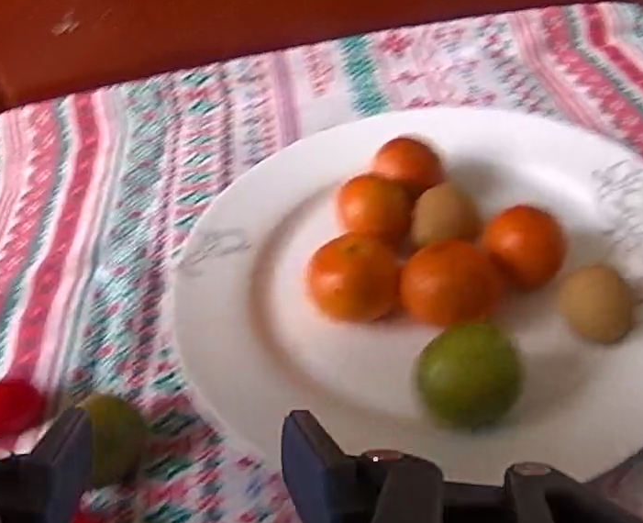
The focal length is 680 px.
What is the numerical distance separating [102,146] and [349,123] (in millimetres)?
143

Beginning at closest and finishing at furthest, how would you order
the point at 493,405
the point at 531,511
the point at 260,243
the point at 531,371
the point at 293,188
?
the point at 531,511 < the point at 493,405 < the point at 531,371 < the point at 260,243 < the point at 293,188

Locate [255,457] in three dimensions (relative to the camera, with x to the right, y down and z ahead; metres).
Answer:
(-0.019, 0.060, 0.205)

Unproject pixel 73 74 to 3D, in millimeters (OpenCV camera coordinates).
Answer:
(-150, -117, 393)

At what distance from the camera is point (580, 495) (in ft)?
0.273

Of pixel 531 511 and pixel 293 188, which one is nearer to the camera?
pixel 531 511

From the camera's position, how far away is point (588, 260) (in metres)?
0.244

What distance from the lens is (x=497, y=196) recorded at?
28.2 cm

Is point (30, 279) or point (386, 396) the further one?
point (30, 279)

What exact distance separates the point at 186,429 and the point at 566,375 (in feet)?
0.412

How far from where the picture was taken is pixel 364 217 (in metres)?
0.249

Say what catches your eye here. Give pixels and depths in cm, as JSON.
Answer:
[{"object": "green-orange citrus", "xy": [116, 437], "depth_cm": 20.1}, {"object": "striped cross-stitch tablecloth", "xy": [47, 235], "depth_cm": 32.5}, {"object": "red tomato", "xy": [5, 409], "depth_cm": 22.3}]

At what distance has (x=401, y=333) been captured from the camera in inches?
9.22

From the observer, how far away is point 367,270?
22.9cm

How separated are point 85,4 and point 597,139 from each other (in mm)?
289

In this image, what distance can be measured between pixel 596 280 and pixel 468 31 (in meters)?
0.224

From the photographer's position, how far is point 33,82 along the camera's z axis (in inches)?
15.48

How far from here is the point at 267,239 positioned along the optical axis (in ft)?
0.911
